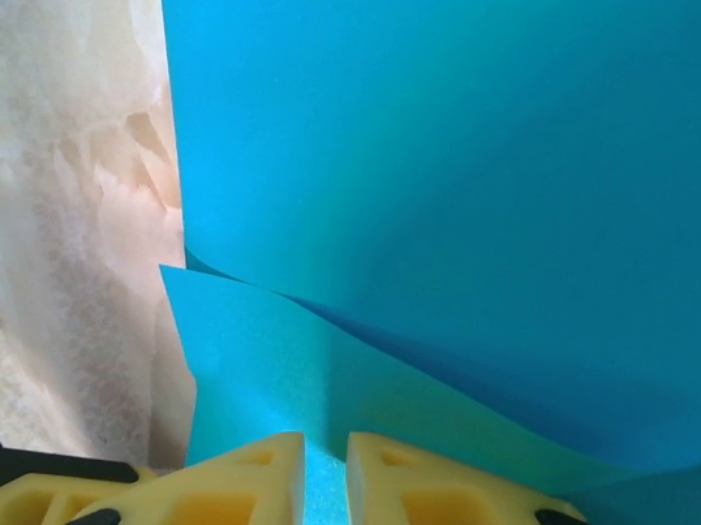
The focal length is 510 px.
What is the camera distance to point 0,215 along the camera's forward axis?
173mm

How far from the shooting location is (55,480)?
0.12 metres

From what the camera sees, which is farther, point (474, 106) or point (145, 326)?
point (145, 326)

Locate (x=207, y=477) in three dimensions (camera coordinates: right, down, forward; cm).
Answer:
(-2.0, 3.0, 7.1)

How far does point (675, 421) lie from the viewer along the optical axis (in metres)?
0.06

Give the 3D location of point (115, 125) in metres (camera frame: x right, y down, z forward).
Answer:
(-0.052, -0.030, 0.110)

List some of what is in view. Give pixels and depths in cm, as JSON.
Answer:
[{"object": "paper", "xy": [457, 140], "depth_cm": 6.3}]

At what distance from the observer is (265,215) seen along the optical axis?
88 millimetres

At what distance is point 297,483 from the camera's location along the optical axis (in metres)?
0.08

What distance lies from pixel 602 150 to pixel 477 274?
20 mm

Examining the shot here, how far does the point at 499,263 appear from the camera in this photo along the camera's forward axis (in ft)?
0.21

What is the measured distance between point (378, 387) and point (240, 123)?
49 millimetres

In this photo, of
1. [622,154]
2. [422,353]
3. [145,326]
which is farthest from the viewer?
[145,326]

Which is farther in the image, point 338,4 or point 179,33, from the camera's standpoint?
point 179,33

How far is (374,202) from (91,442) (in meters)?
0.16

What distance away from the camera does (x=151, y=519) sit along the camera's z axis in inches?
2.39

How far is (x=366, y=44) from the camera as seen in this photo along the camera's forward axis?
0.07m
